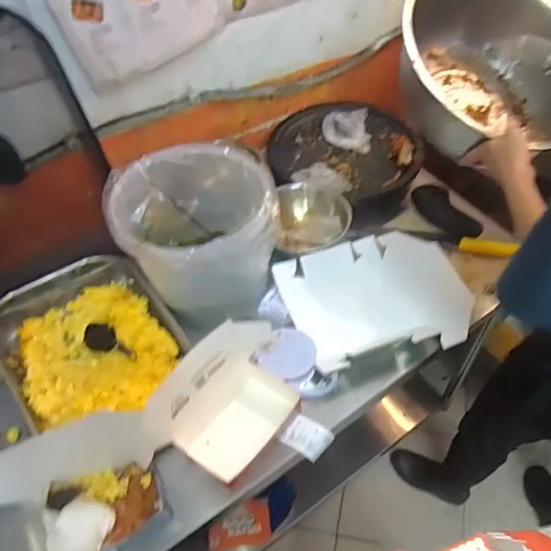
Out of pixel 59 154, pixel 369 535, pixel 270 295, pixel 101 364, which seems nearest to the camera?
pixel 101 364

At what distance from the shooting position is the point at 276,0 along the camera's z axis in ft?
3.628

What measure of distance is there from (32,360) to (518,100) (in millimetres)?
1055

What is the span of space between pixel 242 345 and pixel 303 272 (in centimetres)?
23.6

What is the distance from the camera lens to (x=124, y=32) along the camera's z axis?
96.1cm

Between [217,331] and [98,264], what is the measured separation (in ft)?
1.154

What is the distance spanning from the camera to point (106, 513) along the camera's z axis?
0.688 metres

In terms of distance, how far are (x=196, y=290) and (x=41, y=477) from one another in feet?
1.167

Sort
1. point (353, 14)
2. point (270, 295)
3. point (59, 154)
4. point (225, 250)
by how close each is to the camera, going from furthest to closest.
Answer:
1. point (353, 14)
2. point (59, 154)
3. point (270, 295)
4. point (225, 250)

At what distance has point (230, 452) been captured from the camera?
778 millimetres

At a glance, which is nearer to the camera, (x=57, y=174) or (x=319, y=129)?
(x=57, y=174)

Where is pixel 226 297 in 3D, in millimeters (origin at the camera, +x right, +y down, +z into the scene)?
(-83, 47, 879)

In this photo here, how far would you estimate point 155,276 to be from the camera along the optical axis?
0.894 meters

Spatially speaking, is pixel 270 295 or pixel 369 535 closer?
pixel 270 295

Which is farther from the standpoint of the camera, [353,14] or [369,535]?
[369,535]

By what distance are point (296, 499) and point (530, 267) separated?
3.449ft

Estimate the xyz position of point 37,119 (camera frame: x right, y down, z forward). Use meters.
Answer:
(-0.434, -0.277, 1.027)

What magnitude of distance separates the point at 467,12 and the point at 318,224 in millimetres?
469

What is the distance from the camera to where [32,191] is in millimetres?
1070

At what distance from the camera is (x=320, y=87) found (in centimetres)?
128.9

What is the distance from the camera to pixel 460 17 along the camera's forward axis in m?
0.948

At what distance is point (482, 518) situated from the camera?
1.403m

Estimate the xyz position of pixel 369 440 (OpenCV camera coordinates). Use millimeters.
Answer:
(314, 551, 1498)
